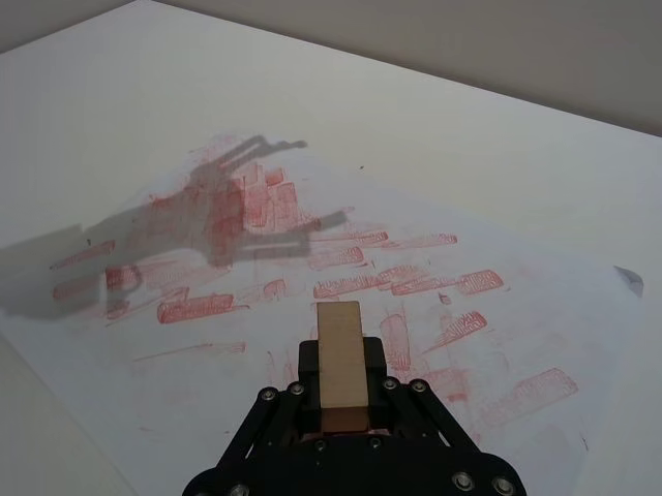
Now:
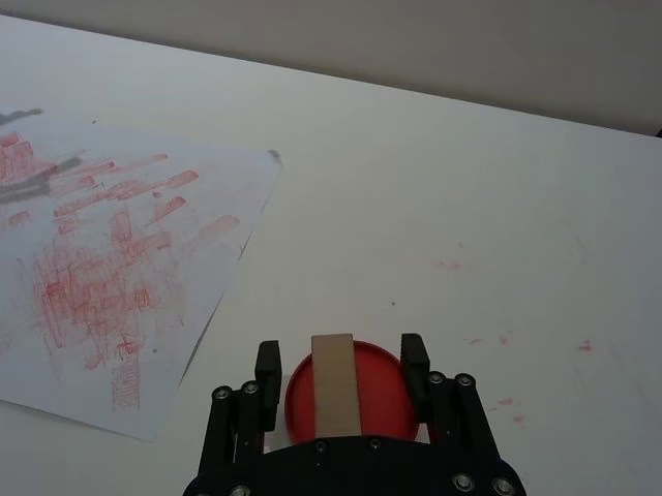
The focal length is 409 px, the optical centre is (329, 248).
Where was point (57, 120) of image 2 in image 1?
[323, 160]
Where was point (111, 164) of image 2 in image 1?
[384, 236]
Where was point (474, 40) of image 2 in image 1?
out of view
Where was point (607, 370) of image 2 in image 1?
out of view
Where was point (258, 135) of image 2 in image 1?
[590, 234]
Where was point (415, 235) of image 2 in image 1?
out of view
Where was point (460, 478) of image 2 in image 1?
on the gripper
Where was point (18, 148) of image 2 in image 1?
[281, 189]
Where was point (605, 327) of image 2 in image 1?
out of view
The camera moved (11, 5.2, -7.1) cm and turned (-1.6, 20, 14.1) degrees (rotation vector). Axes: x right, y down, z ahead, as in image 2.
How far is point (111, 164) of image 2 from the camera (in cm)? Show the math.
Same point in image 1: (384, 236)
Lens distortion: small
Without the rotation = (384, 236) rotated by (1.6, -20, -14.1) degrees = (235, 229)
Shift in x = 235 - 111 = 124 px
Pixels from centre = 235 - 329 = -94 px
Depth = (focal length × move right - pixels from centre × move ahead) / shift = (409 × 11 - (-94) × (-7.1)) / 124 = (4499 - 667.4) / 124 = 3831.6 / 124 = 30.9 cm
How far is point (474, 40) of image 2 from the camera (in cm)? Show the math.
Same point in image 1: out of view, so can't triangulate
Depth by eye ≈ 32.7 cm
